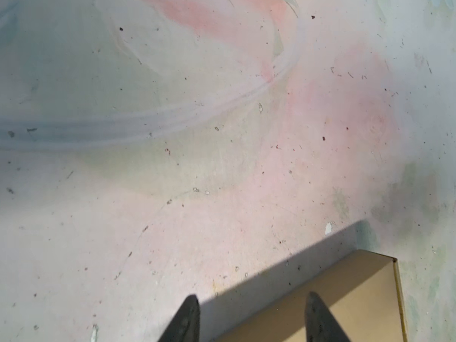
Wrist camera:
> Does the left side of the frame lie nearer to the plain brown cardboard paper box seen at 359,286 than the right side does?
no
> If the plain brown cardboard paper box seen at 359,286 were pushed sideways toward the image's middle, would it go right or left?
left
